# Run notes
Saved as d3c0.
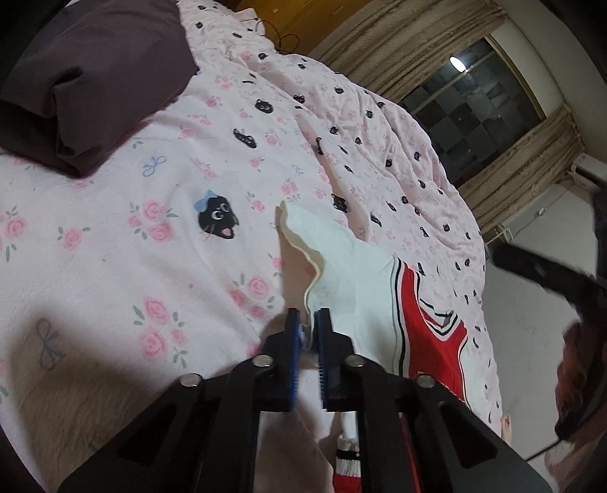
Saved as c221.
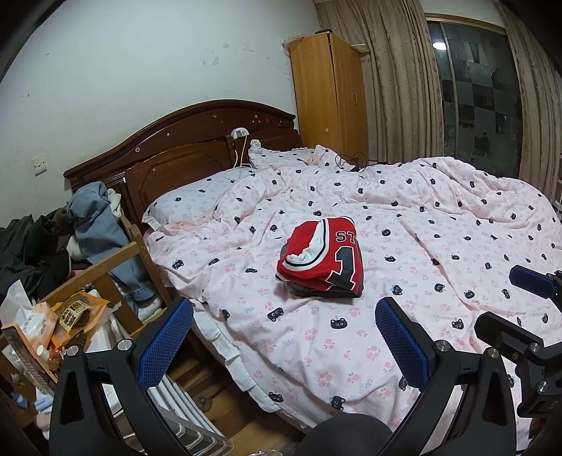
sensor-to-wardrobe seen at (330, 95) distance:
144.2 centimetres
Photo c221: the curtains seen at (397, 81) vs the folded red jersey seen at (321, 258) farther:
The curtains
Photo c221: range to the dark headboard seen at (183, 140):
105.8 centimetres
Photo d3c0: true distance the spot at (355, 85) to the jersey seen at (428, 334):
77.0 centimetres
